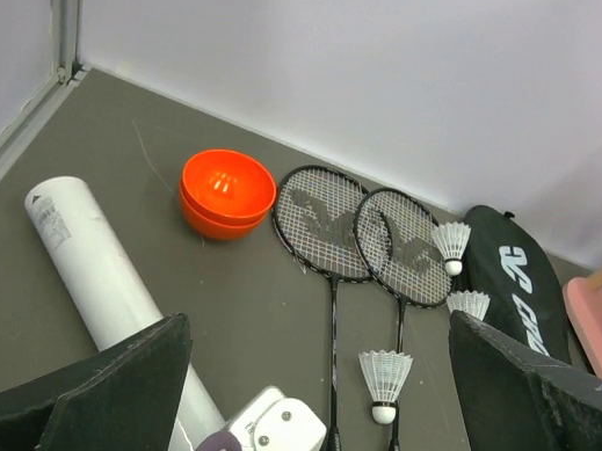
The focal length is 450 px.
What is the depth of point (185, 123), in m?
0.704
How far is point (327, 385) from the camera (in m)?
0.526
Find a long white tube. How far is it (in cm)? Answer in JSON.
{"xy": [116, 306], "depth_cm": 42.0}
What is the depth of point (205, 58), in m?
0.708
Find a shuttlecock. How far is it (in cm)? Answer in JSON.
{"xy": [384, 369], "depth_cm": 52.1}
